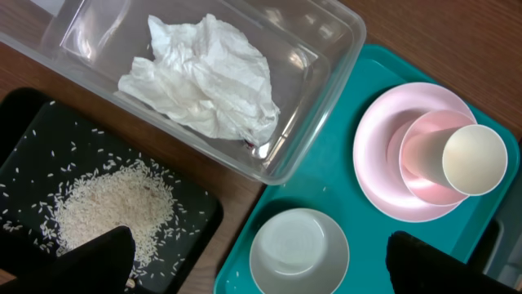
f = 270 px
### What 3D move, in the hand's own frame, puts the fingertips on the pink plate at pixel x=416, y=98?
21.2cm right, 2.6cm down, 28.4cm forward

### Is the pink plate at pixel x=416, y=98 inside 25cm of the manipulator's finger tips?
no

